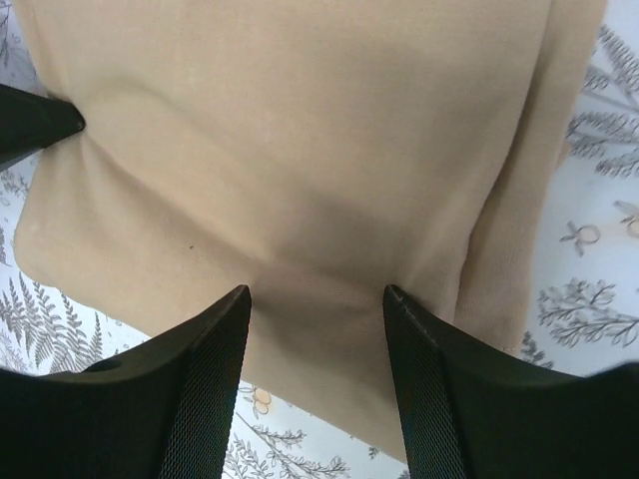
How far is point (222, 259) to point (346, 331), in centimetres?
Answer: 6.5 centimetres
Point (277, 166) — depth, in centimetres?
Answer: 15.6 centimetres
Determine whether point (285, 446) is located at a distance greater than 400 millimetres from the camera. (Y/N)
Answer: N
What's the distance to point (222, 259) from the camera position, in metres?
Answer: 0.178 metres
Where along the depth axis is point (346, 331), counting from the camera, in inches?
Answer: 6.4 inches
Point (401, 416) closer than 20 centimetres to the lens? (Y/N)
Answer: Y
